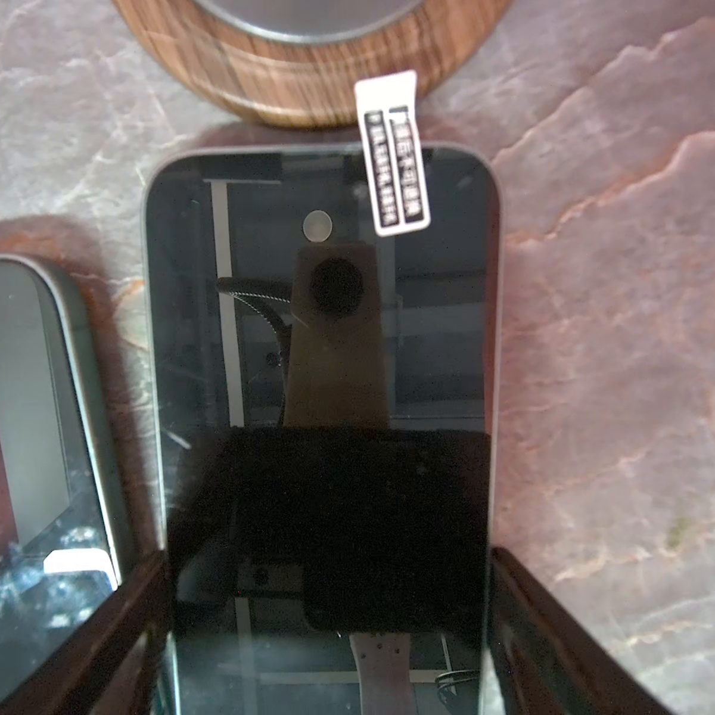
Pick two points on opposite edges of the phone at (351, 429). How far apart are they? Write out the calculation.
Physical size: about 6.9 cm
Opposite edges: (158, 431), (485, 428)
Size in the image = sqrt((485 - 158)^2 + (431 - 428)^2) = 327 px
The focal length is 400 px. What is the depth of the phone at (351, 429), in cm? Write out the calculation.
Distance from the camera = focal length * physical size / size in the image = 400 * 6.9 / 327 = 8.4 cm
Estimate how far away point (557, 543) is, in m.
0.096
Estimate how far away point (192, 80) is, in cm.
8.2
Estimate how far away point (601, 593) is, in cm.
9.7
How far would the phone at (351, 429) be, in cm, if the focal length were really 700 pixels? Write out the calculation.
Distance from the camera = focal length * physical size / size in the image = 700 * 6.9 / 327 = 14.8 cm
